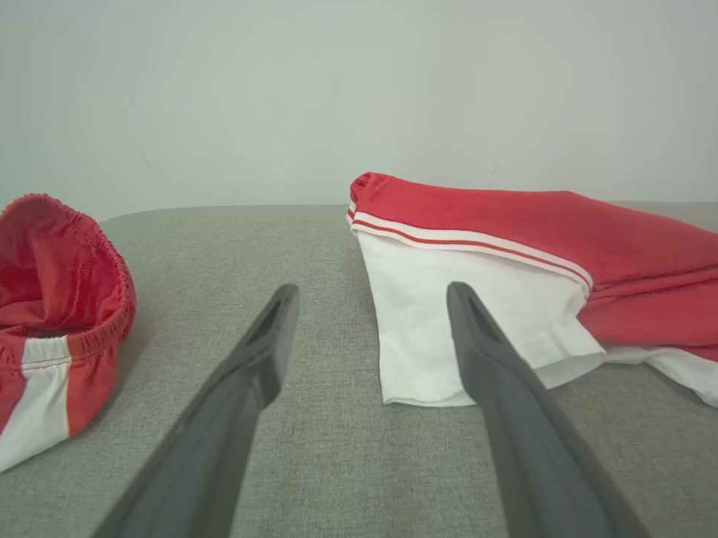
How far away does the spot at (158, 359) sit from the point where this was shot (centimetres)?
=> 24.5 cm
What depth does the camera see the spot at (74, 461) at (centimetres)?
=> 19.0 cm
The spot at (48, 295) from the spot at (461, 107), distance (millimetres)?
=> 606 mm
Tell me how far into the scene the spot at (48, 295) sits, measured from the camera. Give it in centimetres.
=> 22.5 cm
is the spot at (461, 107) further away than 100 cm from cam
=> no
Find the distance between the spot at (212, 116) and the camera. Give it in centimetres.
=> 62.0 cm
